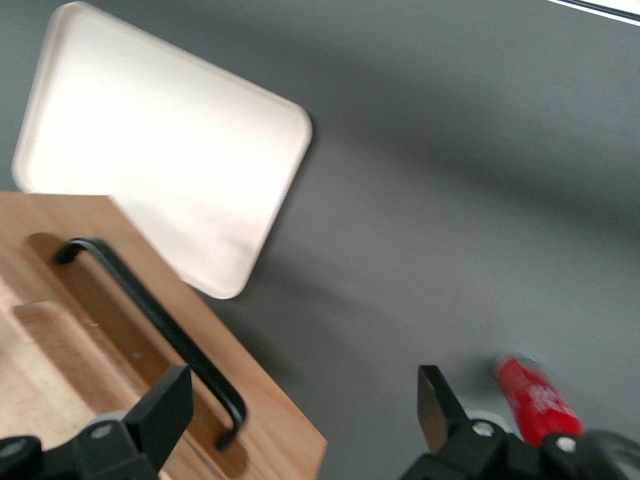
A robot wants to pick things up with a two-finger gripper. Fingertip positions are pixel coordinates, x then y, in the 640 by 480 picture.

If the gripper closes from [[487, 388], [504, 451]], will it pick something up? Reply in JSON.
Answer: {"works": false, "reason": "misses"}

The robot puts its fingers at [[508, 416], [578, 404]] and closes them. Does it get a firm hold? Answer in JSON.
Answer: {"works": true}

